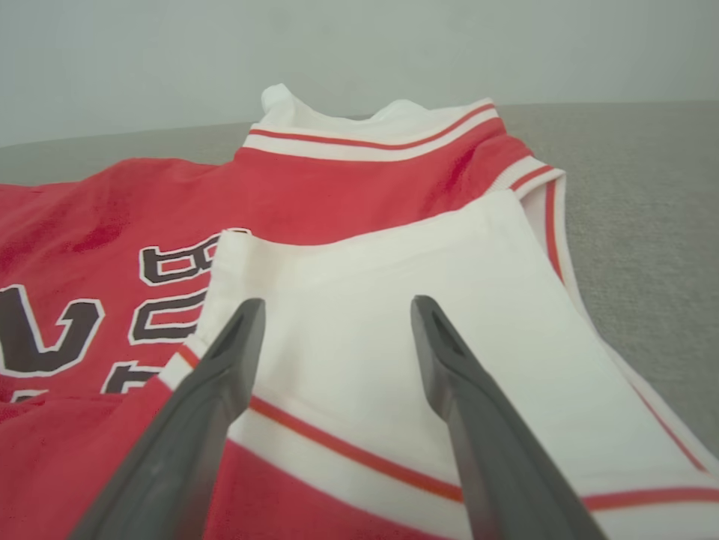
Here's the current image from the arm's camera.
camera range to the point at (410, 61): 15.5 in
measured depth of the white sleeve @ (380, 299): 5.5 in
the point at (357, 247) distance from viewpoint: 6.2 in
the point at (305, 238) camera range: 6.5 in
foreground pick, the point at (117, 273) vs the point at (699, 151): The point at (117, 273)
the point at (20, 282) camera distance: 6.3 in
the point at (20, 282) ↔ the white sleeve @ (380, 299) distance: 6.5 in
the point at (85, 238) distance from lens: 7.0 in
